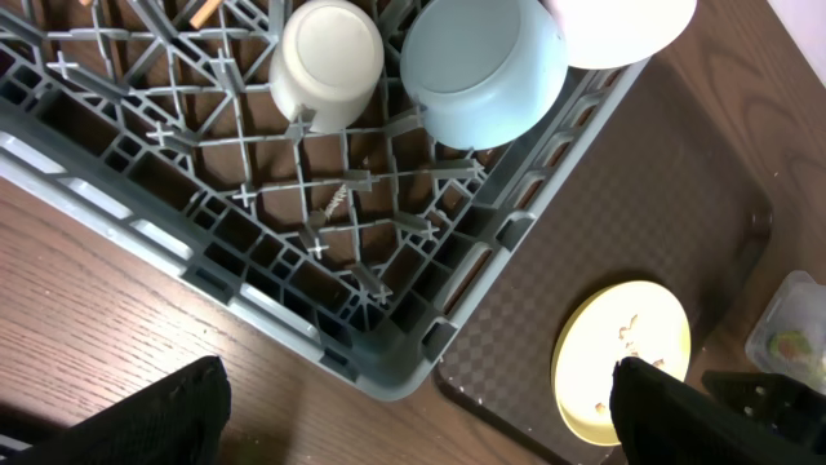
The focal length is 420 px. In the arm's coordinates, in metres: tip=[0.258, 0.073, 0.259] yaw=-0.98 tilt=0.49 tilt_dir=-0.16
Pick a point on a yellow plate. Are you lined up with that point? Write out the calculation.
Yellow plate: at (589, 350)
Going straight down, the gripper lands at: (306, 244)
Gap right in the picture ≈ 0.295 m
Gap up in the picture ≈ -0.128 m
Picture right, in the arm's axes = (cos(yaw), sin(yaw)) = (cos(-0.98), sin(-0.98)) = (0.557, -0.830)
Picture up, in the arm's axes = (-sin(yaw), cos(yaw)) = (0.830, 0.557)
Move = gap right × picture right + gap up × picture up = 0.295 × (0.557, -0.830) + (-0.128) × (0.830, 0.557) = (0.058, -0.316) m
Target = tip + move = (0.258, 0.073) + (0.058, -0.316) = (0.316, -0.243) m
Distance to move = √(0.058² + (-0.316)²) = 0.321 m
Lined up (within 0.02 m)? 0.321 ≥ 0.02, so no
